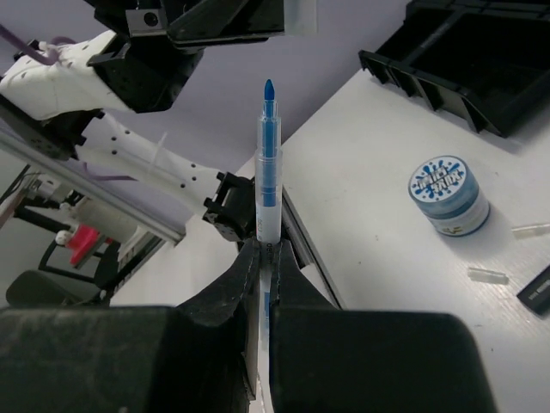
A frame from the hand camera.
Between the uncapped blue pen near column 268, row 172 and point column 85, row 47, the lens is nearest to the uncapped blue pen near column 268, row 172.
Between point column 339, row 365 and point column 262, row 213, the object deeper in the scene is point column 262, row 213.
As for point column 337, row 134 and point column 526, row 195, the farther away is point column 337, row 134.
